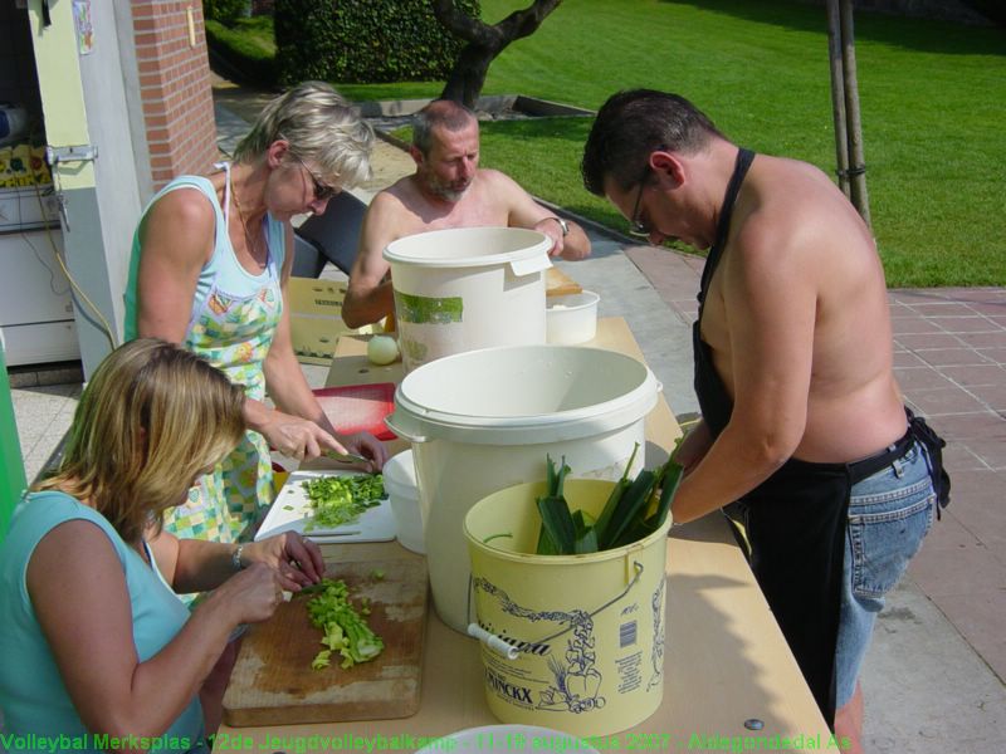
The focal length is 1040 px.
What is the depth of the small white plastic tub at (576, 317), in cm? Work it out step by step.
Opposite edges: (583, 289), (583, 344)
Actual size ≈ 18.1 cm
Apparent size = 344 − 289 = 55 px
Distance = focal length × actual size ÷ apparent size = 1040 × 18.1 ÷ 55 = 342.3 cm
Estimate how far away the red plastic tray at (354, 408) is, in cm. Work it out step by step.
Opposite edges: (312, 390), (395, 390)
Actual size ≈ 24.1 cm
Apparent size = 395 − 312 = 83 px
Distance = focal length × actual size ÷ apparent size = 1040 × 24.1 ÷ 83 = 302.0 cm
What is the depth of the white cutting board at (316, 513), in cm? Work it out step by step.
Opposite edges: (261, 524), (396, 528)
Actual size ≈ 30.2 cm
Apparent size = √((396 − 261)² + (528 − 524)²) = 135 px
Distance = focal length × actual size ÷ apparent size = 1040 × 30.2 ÷ 135 = 232.7 cm
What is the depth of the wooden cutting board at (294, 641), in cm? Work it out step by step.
Opposite edges: (241, 643), (426, 643)
Actual size ≈ 30.1 cm
Apparent size = 426 − 241 = 185 px
Distance = focal length × actual size ÷ apparent size = 1040 × 30.1 ÷ 185 = 169.2 cm
